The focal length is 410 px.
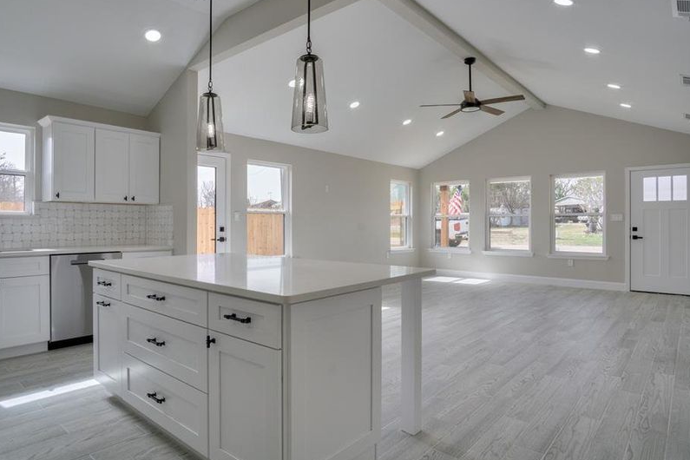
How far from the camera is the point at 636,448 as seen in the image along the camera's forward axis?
2193mm

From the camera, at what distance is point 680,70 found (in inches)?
156

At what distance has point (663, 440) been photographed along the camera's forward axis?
7.45 feet

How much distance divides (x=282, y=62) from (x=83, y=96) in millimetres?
2105

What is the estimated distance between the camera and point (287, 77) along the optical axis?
15.7 feet

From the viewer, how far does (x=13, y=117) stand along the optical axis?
383 centimetres

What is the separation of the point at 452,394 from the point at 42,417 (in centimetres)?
258

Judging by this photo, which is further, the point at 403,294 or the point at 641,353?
the point at 641,353

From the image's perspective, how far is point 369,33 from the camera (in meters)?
4.38

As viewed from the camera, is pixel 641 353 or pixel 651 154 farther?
pixel 651 154

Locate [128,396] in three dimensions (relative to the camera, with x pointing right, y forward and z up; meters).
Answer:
(-1.29, 2.41, -0.99)

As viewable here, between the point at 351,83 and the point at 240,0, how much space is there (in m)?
2.01

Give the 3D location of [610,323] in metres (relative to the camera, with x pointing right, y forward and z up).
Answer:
(3.01, 4.85, -1.06)

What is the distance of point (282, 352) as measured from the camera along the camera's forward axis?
154 cm

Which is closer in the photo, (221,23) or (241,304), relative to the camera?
(241,304)

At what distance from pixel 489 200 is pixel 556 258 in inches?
66.3

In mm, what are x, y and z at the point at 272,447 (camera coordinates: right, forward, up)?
(-281, 1582, -831)

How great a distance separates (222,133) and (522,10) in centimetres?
291

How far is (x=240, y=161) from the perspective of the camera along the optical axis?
5824 millimetres

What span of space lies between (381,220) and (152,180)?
488 cm

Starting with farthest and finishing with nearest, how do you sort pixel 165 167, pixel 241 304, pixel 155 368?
pixel 165 167
pixel 155 368
pixel 241 304

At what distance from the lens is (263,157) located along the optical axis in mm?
6116

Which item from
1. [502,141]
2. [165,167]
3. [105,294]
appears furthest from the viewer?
[502,141]
